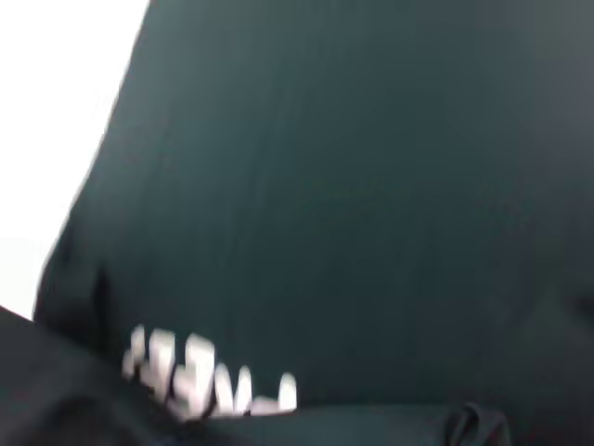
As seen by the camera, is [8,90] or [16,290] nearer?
[16,290]

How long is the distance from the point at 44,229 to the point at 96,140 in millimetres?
102

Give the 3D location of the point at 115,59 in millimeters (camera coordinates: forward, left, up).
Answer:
(586, 193, 171)

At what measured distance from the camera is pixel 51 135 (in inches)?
24.45

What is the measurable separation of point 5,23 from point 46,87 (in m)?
0.249

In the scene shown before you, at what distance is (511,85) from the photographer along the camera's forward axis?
0.289 metres

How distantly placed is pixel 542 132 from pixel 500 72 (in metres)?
0.044

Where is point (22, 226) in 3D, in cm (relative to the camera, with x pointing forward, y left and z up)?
(59.2, 29.2, -0.2)

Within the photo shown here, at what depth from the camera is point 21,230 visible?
0.590 m

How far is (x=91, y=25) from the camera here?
2.123 feet

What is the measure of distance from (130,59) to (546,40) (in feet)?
1.219

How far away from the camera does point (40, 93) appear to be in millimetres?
674

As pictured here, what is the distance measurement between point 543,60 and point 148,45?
0.364 metres

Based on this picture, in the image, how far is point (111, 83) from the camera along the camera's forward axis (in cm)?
57.3

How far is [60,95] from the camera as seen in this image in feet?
2.095

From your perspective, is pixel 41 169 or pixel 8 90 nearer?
pixel 41 169

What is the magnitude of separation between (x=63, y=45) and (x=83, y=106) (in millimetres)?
135

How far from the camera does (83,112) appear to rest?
1.940ft

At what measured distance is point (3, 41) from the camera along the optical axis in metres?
0.815

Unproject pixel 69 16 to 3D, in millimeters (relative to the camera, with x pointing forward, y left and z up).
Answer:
(694, 286, 254)
